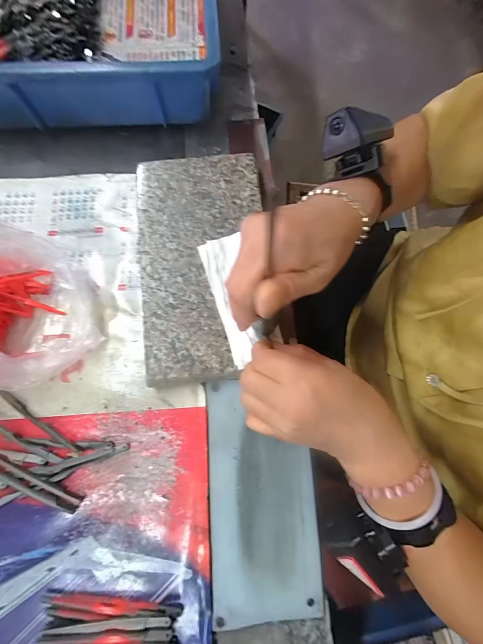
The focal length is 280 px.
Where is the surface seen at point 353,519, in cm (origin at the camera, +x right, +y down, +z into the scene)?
(9.4, 16.5, 23.7)

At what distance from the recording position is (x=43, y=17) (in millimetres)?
316

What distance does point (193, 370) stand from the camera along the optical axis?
0.266 meters

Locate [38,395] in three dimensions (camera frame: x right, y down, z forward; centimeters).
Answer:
(-20.1, 7.2, 28.0)

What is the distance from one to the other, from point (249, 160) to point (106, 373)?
0.276 m

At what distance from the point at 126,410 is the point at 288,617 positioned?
0.224 metres

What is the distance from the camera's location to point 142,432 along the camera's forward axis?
0.896 ft

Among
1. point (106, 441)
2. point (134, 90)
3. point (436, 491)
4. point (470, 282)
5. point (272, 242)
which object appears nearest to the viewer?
point (272, 242)

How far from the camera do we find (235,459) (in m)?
0.262

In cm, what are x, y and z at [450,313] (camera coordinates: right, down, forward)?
(19.1, -0.8, 25.9)

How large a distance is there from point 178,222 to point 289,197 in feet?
1.687

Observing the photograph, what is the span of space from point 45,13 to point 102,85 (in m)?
0.125

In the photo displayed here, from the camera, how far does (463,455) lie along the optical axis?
0.807ft

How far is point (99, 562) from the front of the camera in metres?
0.248

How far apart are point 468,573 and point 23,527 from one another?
372 mm

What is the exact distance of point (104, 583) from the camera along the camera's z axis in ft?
0.804

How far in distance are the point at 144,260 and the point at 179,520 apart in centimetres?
24.9

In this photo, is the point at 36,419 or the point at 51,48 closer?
the point at 36,419

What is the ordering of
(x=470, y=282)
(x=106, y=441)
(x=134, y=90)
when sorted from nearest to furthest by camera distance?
(x=470, y=282), (x=106, y=441), (x=134, y=90)

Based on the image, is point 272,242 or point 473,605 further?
point 473,605

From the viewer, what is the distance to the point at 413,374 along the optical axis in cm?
29.3

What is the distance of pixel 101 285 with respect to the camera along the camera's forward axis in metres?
0.309

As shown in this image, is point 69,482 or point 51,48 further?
point 51,48
